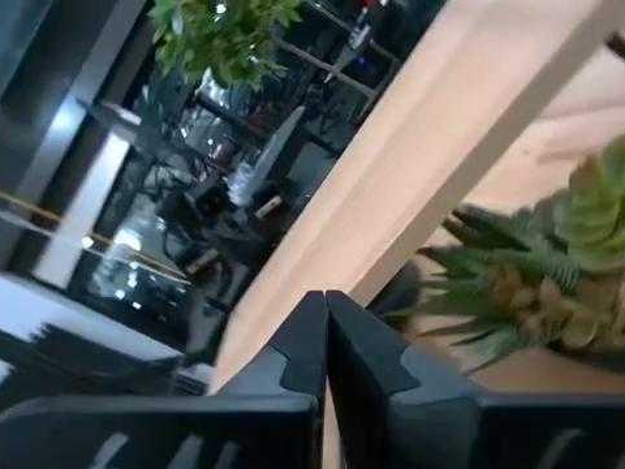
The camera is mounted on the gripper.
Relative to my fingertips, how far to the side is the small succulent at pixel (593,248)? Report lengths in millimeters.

121 mm right

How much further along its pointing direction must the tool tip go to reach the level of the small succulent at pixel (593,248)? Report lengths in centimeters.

7.2 cm

